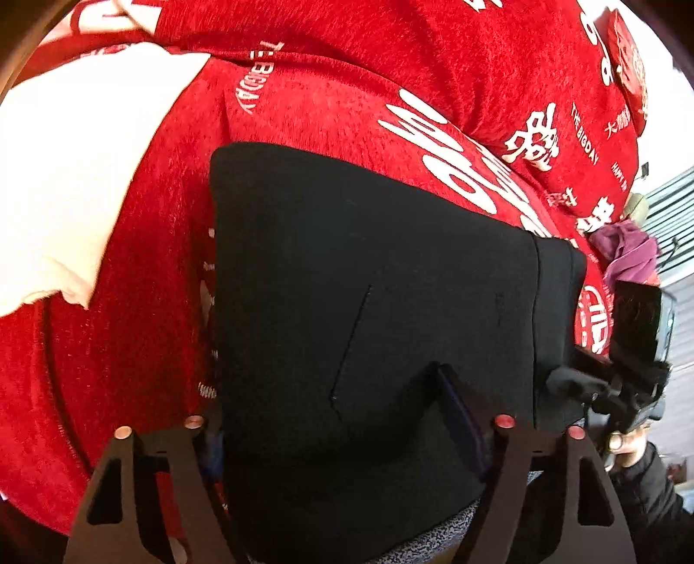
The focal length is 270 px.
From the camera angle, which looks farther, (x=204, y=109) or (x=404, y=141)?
(x=404, y=141)

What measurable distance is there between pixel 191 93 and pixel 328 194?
204 mm

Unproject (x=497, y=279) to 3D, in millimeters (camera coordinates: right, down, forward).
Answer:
(81, -8, 131)

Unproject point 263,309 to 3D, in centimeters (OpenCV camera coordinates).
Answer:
(-3.3, 0.6, 10.1)

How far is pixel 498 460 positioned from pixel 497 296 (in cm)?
9.5

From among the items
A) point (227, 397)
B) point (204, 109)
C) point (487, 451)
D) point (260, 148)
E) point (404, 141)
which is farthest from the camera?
point (404, 141)

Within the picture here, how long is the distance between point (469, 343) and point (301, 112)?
0.252 meters

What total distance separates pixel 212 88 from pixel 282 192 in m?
0.210

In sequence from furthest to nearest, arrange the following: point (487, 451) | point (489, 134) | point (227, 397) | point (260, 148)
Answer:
point (489, 134) → point (260, 148) → point (227, 397) → point (487, 451)

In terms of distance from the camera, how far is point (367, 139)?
229 mm

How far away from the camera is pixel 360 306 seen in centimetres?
11.1

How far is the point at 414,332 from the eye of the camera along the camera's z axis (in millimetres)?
114

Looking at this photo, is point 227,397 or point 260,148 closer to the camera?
point 227,397

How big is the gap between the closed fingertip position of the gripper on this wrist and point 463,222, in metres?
0.099

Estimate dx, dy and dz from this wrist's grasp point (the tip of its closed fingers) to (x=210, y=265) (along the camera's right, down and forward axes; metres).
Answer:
(-0.077, -0.051, 0.005)

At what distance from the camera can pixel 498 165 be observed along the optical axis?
42.2cm

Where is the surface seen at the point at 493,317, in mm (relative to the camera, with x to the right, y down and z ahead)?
(76, 12, 127)

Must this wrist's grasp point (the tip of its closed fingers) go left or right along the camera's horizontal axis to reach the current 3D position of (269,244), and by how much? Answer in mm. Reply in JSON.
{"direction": "left", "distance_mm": 33}

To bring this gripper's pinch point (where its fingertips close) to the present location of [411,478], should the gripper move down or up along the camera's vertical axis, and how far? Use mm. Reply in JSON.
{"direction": "down", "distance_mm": 47}

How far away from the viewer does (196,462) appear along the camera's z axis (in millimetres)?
54

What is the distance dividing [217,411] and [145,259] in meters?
0.091

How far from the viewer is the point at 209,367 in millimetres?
120

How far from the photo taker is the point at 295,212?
4.40 inches

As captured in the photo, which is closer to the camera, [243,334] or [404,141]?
[243,334]

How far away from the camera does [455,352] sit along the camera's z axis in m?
0.116

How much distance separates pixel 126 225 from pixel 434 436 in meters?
0.192

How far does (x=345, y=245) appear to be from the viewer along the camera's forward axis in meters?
0.115
